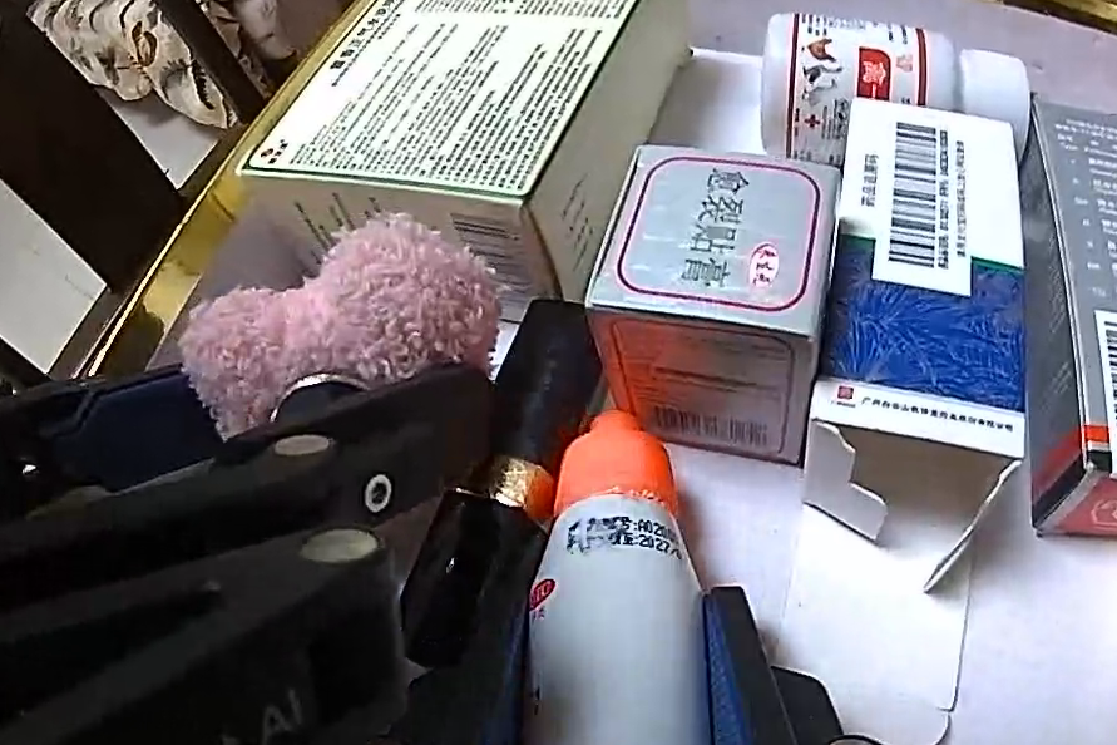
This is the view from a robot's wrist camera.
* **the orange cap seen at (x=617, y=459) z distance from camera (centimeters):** 12.8
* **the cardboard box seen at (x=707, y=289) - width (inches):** 1.3
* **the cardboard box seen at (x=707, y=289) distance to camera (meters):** 0.108
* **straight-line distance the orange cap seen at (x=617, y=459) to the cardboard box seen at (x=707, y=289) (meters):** 0.035
